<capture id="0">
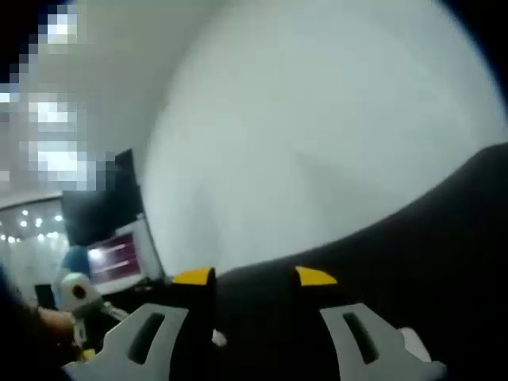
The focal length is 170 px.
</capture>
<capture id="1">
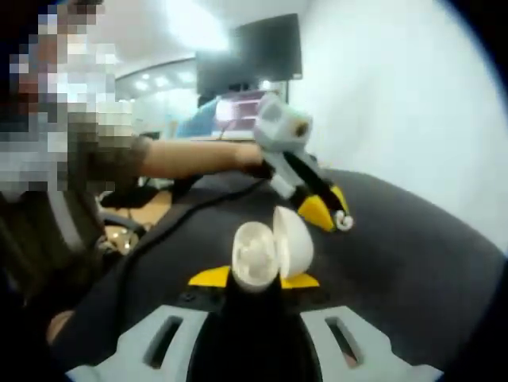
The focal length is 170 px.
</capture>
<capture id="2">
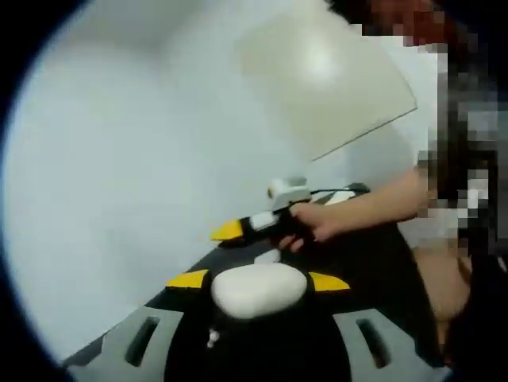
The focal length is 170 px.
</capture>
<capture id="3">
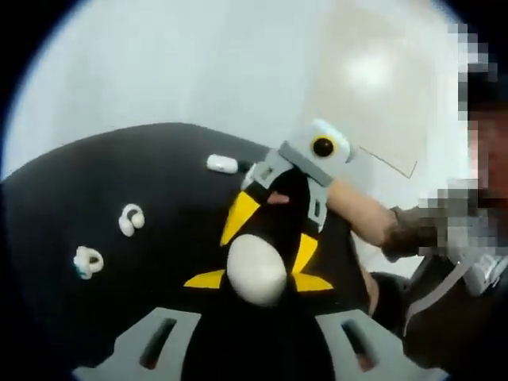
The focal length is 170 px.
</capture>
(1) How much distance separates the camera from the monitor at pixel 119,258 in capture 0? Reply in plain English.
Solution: Somewhere near 57.4 cm.
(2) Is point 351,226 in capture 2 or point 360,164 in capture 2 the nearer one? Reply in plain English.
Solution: Point 351,226 in capture 2, I think.
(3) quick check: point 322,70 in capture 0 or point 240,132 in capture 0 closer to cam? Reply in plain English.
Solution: The nearer one is point 322,70 in capture 0.
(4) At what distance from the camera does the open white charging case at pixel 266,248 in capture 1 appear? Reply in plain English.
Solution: I'd say 9.5 cm.
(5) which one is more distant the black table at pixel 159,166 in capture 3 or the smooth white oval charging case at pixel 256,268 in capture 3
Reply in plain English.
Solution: The black table is further away.
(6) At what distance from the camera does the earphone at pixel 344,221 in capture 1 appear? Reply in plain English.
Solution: Looks like 19.7 cm.
